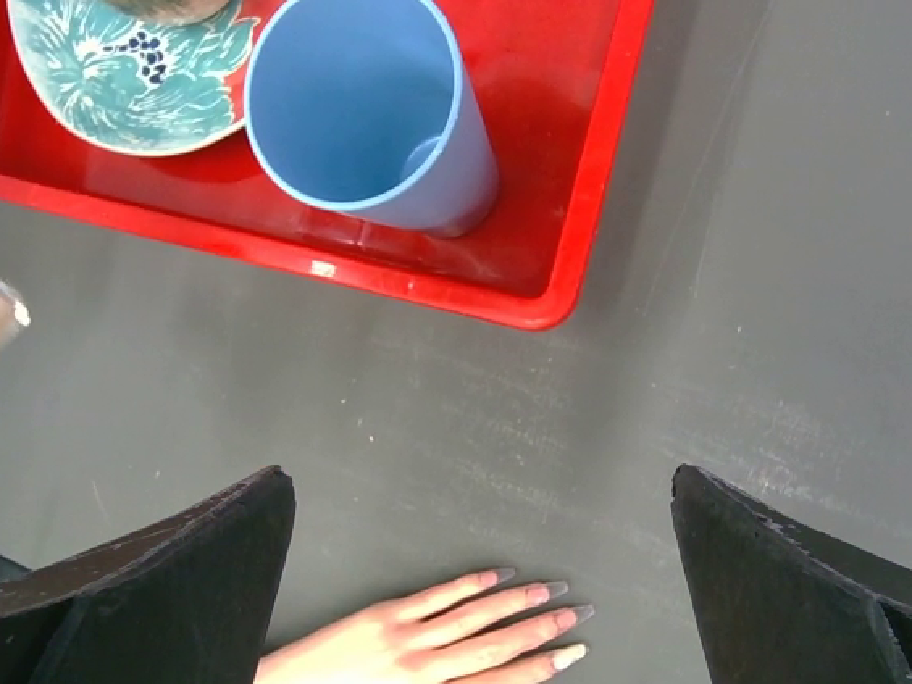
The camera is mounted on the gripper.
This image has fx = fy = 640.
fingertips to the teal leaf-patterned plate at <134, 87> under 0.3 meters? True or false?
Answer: False
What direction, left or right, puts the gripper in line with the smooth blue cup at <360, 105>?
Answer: Left
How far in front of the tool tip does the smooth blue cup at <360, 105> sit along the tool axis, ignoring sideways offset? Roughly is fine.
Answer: 0.22 meters
